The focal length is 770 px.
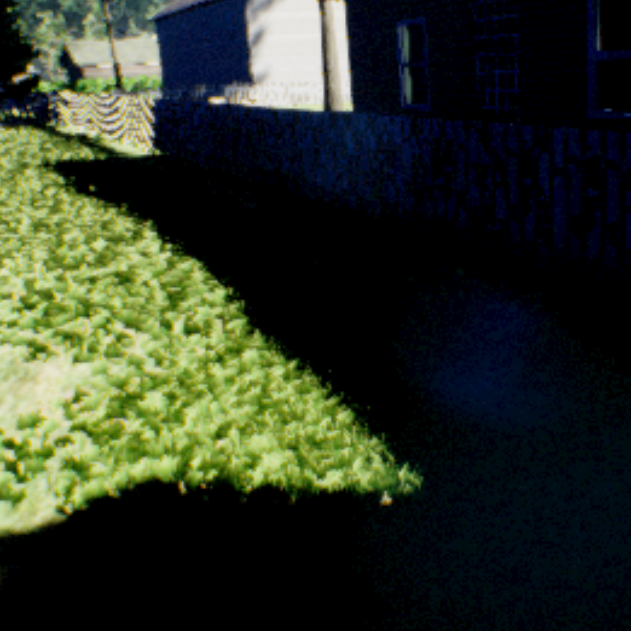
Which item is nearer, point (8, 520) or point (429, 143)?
point (8, 520)

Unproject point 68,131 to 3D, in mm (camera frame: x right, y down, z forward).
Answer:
(-9376, -7258, 30717)

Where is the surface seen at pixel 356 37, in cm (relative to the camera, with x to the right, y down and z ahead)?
(86, -565, 1514)

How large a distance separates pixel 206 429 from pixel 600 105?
26.5 ft

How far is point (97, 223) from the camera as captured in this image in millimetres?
9561

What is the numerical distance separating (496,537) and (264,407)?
5.30 ft

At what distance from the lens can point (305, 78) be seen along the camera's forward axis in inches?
1660

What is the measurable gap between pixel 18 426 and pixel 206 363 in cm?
111

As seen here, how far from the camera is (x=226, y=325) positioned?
18.5 ft

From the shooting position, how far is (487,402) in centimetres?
405

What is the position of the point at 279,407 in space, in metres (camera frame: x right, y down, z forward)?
(-0.17, 0.47, 4.28)

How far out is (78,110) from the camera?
2919cm

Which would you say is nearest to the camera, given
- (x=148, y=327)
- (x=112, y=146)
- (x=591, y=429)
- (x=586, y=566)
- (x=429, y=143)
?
(x=586, y=566)

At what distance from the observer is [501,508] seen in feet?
10.7

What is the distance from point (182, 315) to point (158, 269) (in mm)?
1194

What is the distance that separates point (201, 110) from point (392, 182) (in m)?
7.42

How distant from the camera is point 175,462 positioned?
3.90 meters

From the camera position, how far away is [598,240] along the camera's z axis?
5.90m

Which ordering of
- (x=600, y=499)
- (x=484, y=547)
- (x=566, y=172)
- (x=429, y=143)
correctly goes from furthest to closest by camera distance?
(x=429, y=143)
(x=566, y=172)
(x=600, y=499)
(x=484, y=547)

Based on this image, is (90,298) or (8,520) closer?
(8,520)

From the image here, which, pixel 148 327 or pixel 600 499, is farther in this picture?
pixel 148 327

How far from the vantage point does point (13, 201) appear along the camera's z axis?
12387mm

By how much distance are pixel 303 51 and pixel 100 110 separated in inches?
765
